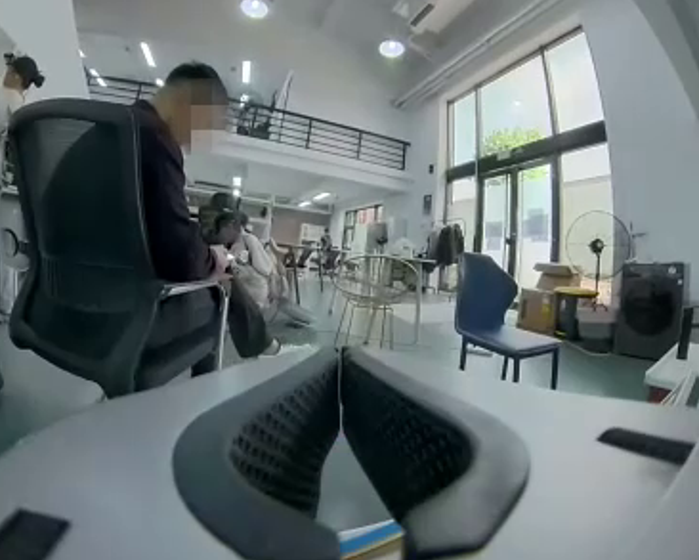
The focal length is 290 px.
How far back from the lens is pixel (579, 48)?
Pixel (579, 48) sits 314.7 centimeters from the camera.

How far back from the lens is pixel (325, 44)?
Pixel (325, 44) sits 514.5 centimeters from the camera.

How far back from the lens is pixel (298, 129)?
Pixel (298, 129) sits 588.5 centimeters from the camera.

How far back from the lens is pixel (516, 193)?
Pixel (516, 193) sits 485.8 centimeters from the camera.

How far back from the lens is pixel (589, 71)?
Pixel (589, 71) sits 314.3 centimeters from the camera.

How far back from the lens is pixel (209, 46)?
Pixel (209, 46) sits 431.1 centimeters from the camera.

